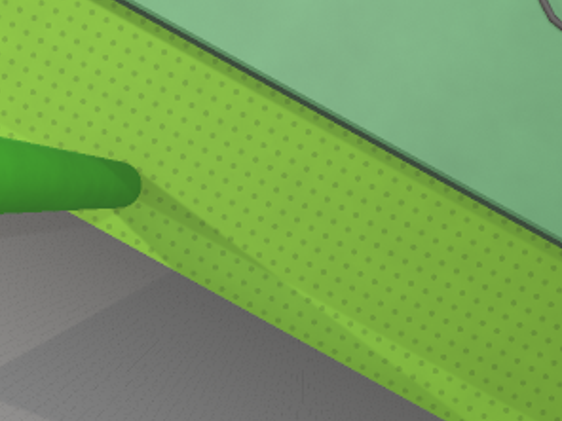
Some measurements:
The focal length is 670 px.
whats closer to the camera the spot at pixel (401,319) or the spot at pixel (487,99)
the spot at pixel (487,99)

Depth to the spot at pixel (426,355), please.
approximately 1.28 m

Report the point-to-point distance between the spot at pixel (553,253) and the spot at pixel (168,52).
approximately 0.82 m

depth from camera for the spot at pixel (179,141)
approximately 1.29 m

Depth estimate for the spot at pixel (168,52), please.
approximately 1.28 m

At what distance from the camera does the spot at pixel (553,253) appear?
approximately 1.27 m

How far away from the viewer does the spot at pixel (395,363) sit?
approximately 1.28 m

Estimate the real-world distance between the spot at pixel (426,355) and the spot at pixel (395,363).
approximately 0.06 m

